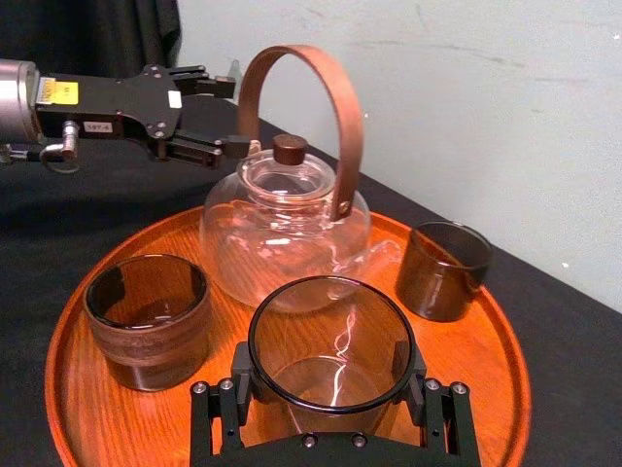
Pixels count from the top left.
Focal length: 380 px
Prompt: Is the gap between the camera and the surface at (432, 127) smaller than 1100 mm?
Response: Yes

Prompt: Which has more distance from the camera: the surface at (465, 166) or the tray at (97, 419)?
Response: The surface at (465, 166)

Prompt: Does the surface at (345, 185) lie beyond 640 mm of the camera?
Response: No

